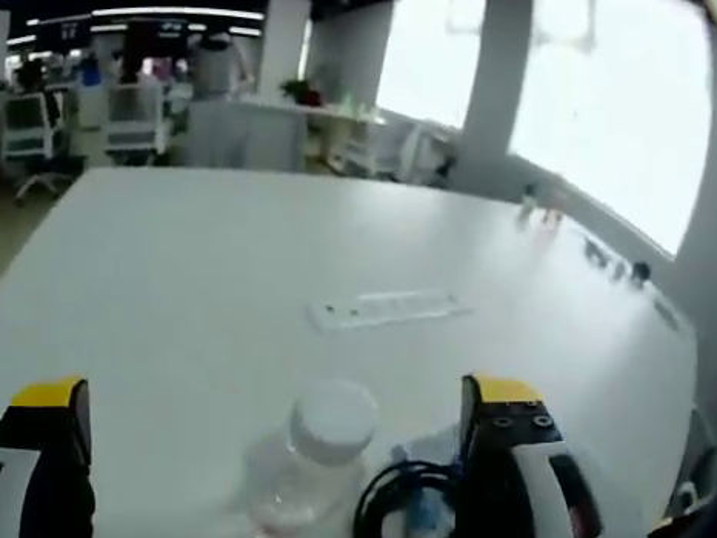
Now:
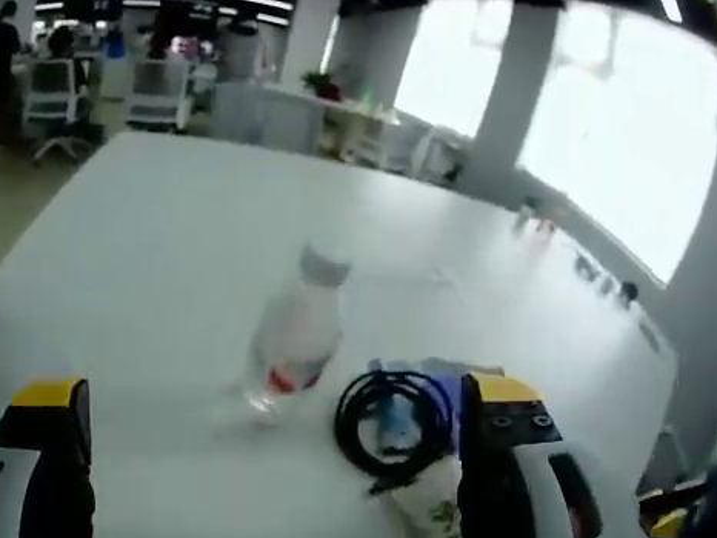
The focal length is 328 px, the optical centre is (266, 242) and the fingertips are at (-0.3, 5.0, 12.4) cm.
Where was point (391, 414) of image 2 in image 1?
[421, 507]
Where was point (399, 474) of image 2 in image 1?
out of view
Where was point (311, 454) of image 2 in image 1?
out of view
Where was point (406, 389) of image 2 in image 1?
[437, 478]
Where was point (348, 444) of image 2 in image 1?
out of view
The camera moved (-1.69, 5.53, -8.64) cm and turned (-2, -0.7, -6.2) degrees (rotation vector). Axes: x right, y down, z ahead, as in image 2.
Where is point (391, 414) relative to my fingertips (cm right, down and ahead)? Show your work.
Match in image 1: (421, 507)
Lens distortion: too large to triangulate
Estimated depth ~ 27.3 cm
Right of the camera ~ 12.3 cm
Down from the camera ~ 16.8 cm
From the fingertips = (right, down, depth) - fingertips = (12.3, 16.8, 27.3) - (-0.3, 5.0, 12.4) = (12.6, 11.8, 14.9) cm
Would closing now pinch that exact spot? no
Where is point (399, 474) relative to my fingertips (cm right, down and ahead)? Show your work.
Match in image 1: out of view, so can't triangulate
Estimated depth ~ 21.8 cm
Right of the camera ~ 11.7 cm
Down from the camera ~ 20.4 cm
From the fingertips = (right, down, depth) - fingertips = (11.7, 20.4, 21.8) - (-0.3, 5.0, 12.4) = (12.0, 15.4, 9.4) cm
Would closing now pinch that exact spot? no
